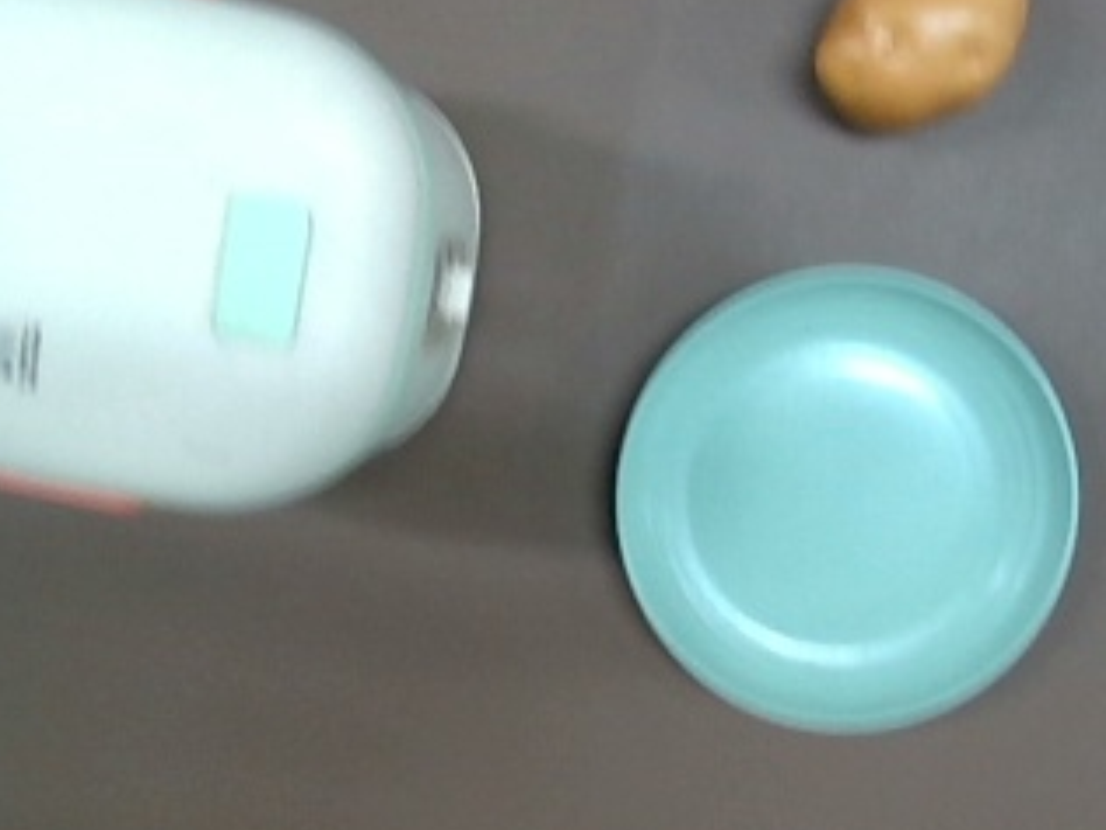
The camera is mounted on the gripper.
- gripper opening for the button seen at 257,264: 0.026m
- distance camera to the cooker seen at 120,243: 0.408m
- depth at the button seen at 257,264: 0.409m
